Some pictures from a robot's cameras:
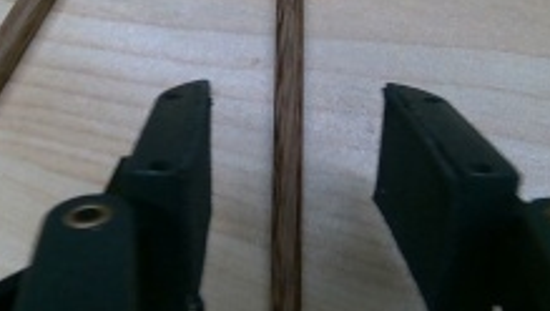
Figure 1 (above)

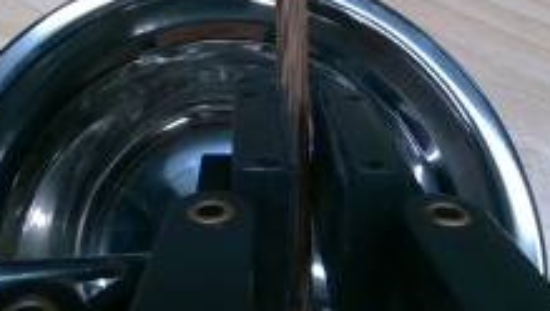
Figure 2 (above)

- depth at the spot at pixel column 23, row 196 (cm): 13.6
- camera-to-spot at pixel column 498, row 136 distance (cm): 12.8
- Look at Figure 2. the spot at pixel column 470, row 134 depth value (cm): 12.9
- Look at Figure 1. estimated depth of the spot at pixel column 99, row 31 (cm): 13.7
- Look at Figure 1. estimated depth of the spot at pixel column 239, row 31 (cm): 13.6
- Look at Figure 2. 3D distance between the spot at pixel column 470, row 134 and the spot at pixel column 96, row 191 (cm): 9.9
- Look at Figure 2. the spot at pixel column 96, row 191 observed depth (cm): 15.1
